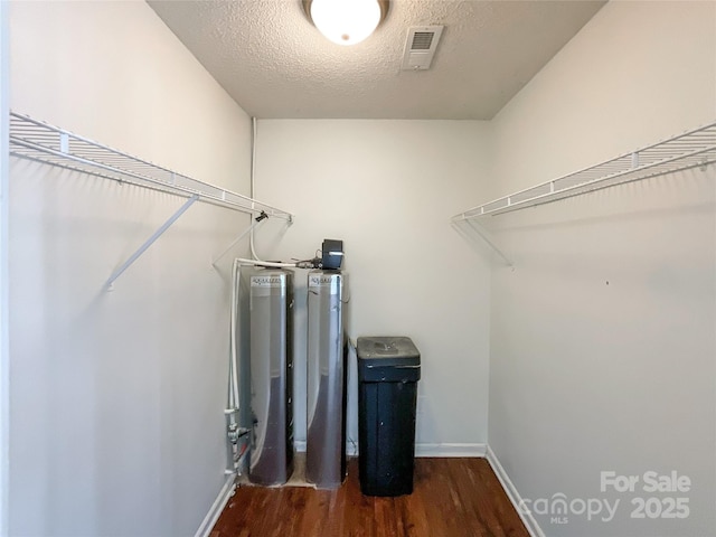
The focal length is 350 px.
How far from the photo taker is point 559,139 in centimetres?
162

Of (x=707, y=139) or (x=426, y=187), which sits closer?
(x=707, y=139)

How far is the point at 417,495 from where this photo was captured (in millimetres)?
2150

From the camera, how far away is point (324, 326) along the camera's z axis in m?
2.17

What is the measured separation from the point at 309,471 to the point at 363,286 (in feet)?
4.09

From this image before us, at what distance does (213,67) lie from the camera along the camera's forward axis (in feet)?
5.85

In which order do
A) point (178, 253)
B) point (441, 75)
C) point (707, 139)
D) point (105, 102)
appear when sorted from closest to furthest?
1. point (707, 139)
2. point (105, 102)
3. point (178, 253)
4. point (441, 75)

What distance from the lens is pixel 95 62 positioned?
41.9 inches

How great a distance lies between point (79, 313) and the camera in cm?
102

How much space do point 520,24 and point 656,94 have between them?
2.07 ft

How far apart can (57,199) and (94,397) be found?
594 millimetres

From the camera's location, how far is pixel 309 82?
1935 mm

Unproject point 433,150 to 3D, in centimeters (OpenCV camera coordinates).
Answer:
(54, -84, 252)

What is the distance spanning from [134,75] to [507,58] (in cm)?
160

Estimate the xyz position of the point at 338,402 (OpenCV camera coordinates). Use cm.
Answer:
(-12, 84, 221)

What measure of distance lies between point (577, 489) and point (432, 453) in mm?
1248

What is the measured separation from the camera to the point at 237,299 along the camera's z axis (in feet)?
7.26

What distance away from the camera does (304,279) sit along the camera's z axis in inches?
99.0

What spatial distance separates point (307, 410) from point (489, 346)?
135 cm

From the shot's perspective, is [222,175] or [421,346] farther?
[421,346]

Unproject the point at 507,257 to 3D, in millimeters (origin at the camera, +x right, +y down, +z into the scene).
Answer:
(934, -66, 2207)

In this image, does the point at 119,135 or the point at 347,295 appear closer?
the point at 119,135

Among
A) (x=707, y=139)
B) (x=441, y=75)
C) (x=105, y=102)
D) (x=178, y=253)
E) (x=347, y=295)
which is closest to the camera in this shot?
(x=707, y=139)
